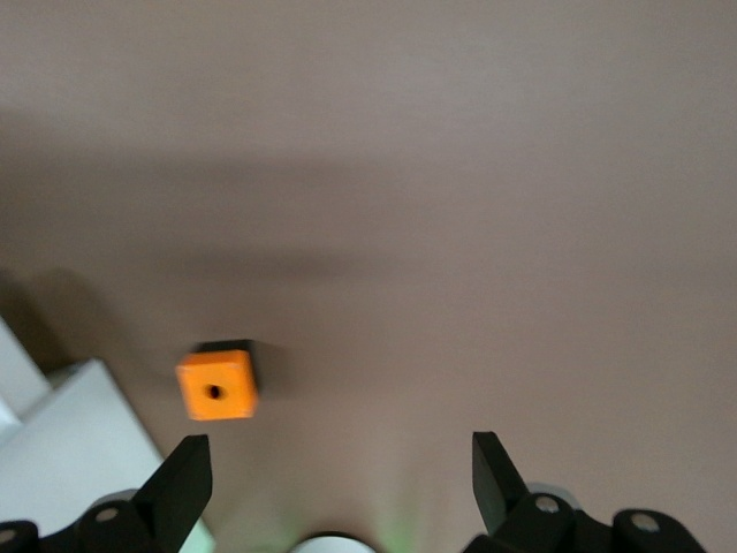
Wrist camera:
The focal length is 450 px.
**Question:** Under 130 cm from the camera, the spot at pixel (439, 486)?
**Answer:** Yes.

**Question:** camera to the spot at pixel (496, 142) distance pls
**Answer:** 50.3 cm.

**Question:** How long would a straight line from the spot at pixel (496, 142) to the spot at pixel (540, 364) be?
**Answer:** 29.8 cm.

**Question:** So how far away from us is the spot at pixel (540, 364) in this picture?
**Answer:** 59.7 cm.

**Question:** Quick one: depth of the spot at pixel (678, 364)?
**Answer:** 59.5 cm.

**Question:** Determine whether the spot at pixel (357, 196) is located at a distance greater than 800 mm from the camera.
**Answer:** No.

